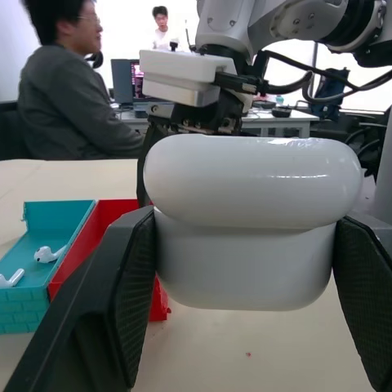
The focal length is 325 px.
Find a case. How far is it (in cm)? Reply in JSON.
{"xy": [250, 221], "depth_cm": 7.7}
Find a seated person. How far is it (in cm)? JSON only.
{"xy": [74, 97], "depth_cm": 94.3}
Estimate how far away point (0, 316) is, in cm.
23.3
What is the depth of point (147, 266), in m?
0.085
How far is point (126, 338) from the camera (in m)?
0.066
